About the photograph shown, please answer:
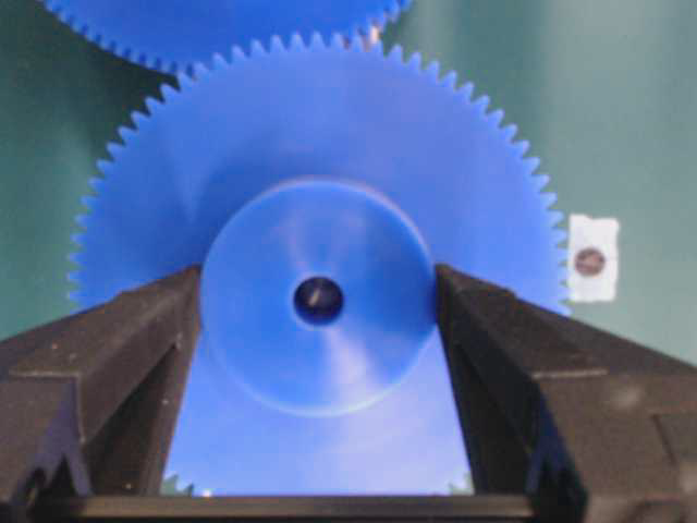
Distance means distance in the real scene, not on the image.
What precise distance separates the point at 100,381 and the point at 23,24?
0.171 metres

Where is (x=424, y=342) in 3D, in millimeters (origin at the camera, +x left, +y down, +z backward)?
(-19, 18, -148)

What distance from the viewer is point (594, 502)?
0.262ft

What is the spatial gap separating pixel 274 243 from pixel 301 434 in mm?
46

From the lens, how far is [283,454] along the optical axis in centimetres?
16.0

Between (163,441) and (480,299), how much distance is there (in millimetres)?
68

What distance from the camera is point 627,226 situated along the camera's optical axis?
231 millimetres

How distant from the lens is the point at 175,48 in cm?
18.3

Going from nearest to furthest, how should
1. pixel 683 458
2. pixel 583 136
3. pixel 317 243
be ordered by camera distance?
pixel 683 458 < pixel 317 243 < pixel 583 136

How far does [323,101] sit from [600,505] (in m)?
0.095

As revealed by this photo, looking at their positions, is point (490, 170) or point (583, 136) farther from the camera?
point (583, 136)

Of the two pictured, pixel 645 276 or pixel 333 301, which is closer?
pixel 333 301

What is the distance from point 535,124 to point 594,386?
0.147 metres

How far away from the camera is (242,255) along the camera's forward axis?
0.472 feet

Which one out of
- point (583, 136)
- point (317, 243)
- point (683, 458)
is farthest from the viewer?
point (583, 136)

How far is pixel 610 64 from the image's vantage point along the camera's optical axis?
21.9 cm

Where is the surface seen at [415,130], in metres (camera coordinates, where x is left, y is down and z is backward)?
(-0.017, -0.027, -0.147)

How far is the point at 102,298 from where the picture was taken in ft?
0.508

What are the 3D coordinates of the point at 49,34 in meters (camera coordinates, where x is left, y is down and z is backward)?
(0.094, -0.073, -0.225)

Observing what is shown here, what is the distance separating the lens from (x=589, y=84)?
0.723 feet

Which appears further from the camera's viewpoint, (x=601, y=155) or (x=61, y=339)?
(x=601, y=155)

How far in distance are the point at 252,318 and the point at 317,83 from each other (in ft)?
0.168

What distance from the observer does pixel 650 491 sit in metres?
0.080
